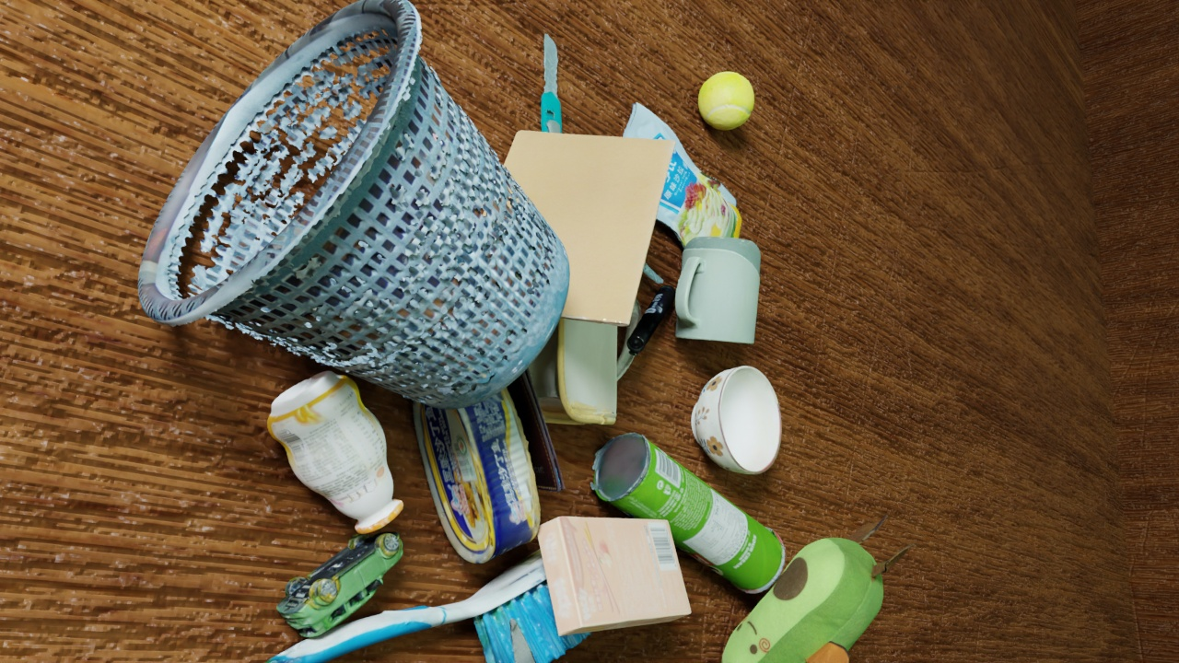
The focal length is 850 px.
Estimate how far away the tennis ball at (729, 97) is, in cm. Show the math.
Edge pixels: (726, 71), (726, 130)
Physical span ≈ 6.9 cm
Span in pixels = 130 - 71 = 59 px
Distance = focal length · physical span / span in pixels = 850 · 6.9 / 59 = 99.4 cm
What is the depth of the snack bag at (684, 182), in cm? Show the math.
Edge pixels: (629, 118), (738, 237)
Physical span ≈ 17.5 cm
Span in pixels = √((738 - 629)² + (237 - 118)²) = 161 px
Distance = focal length · physical span / span in pixels = 850 · 17.5 / 161 = 92.4 cm
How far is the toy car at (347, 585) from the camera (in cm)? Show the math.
Edge pixels: (285, 621), (403, 542)
Physical span ≈ 9.6 cm
Span in pixels = √((403 - 285)² + (621 - 542)²) = 142 px
Distance = focal length · physical span / span in pixels = 850 · 9.6 / 142 = 57.5 cm
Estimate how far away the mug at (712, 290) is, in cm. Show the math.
Edge pixels: (717, 237), (717, 341)
Physical span ≈ 10.8 cm
Span in pixels = 341 - 237 = 104 px
Distance = focal length · physical span / span in pixels = 850 · 10.8 / 104 = 88.3 cm
